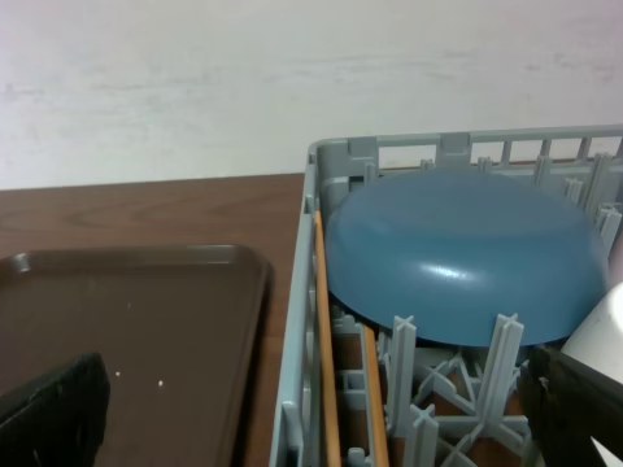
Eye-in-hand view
How wide is the small light-blue bowl, so I know how far to open the claw? Round it.
Answer: ~7 in
how far is the small light-blue bowl seen at (460, 247) from the chopstick seen at (325, 319) in real life
Round it.
Answer: ~4 in
